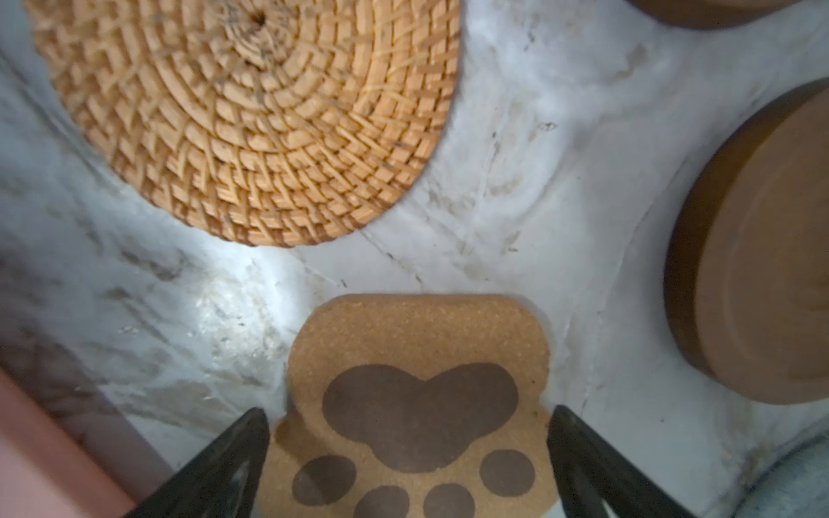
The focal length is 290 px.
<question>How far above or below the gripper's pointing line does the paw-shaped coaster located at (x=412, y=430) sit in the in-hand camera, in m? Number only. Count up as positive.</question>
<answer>-0.010</answer>
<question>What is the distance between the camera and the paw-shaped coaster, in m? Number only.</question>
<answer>0.104</answer>
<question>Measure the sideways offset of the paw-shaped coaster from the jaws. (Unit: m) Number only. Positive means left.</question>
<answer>-0.001</answer>
